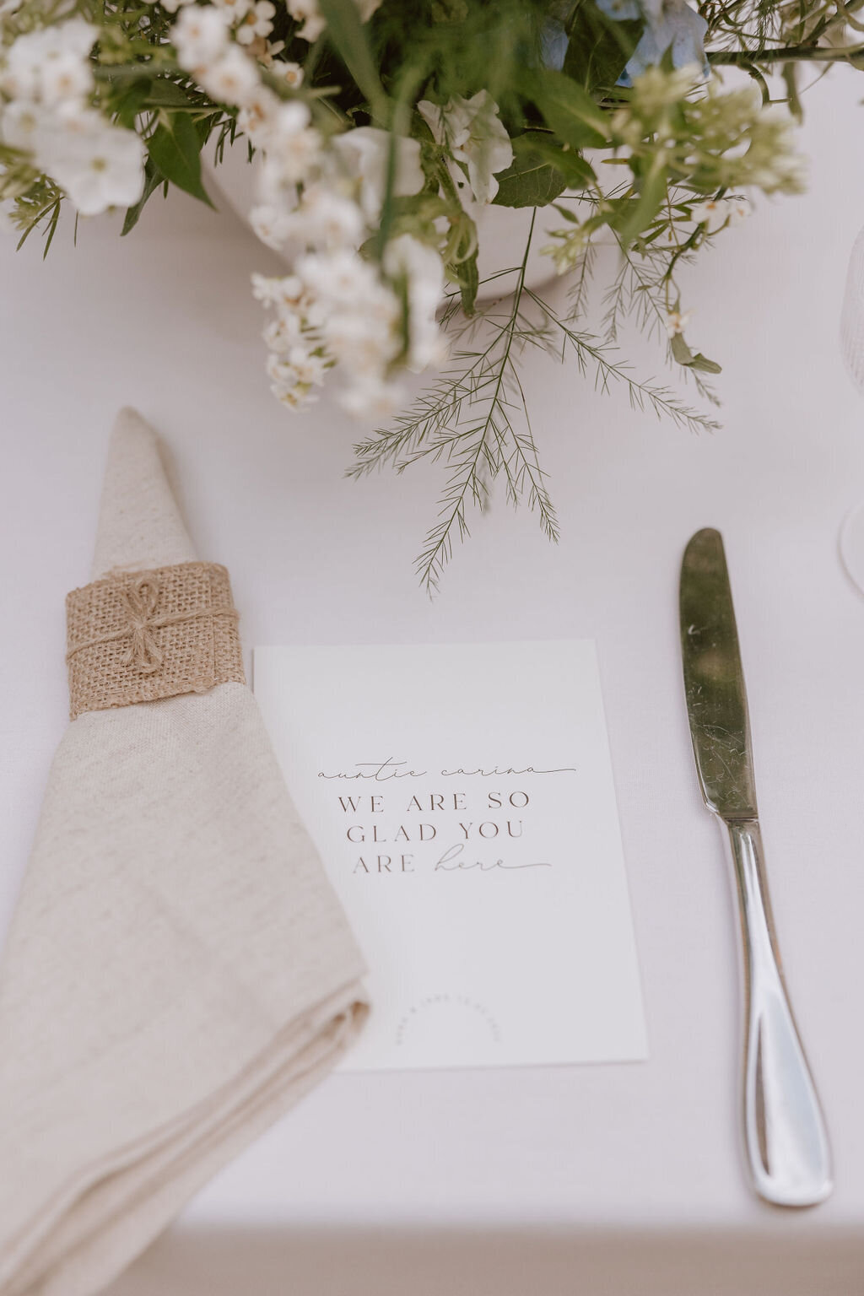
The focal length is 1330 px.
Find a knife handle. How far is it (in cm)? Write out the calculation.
Position in the image: (774, 1053)
Edge pixels: (742, 822), (796, 1206)
Apparent size = sqrt((796 - 742)**2 + (1206 - 822)**2) = 388 px
True size ~ 10.7 cm
Distance = focal length * true size / apparent size = 1330 * 10.7 / 388 = 36.7 cm
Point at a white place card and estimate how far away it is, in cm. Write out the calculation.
Position in the image: (465, 846)
Edge pixels: (380, 648), (558, 1061)
Apparent size = sqrt((558 - 380)**2 + (1061 - 648)**2) = 450 px
True size ~ 14.1 cm
Distance = focal length * true size / apparent size = 1330 * 14.1 / 450 = 41.7 cm
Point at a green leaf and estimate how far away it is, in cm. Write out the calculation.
Position in the image: (539, 173)
Edge pixels: (494, 198), (583, 159)
Apparent size = sqrt((583 - 494)**2 + (198 - 159)**2) = 97 px
True size ~ 3.1 cm
Distance = focal length * true size / apparent size = 1330 * 3.1 / 97 = 42.5 cm
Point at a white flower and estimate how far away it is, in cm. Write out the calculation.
Position in the image: (472, 139)
Edge pixels: (450, 100), (496, 192)
Apparent size = sqrt((496 - 450)**2 + (192 - 100)**2) = 103 px
True size ~ 3.1 cm
Distance = focal length * true size / apparent size = 1330 * 3.1 / 103 = 40.0 cm
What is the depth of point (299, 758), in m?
0.436
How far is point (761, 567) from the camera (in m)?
0.481
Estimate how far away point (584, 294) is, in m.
0.548
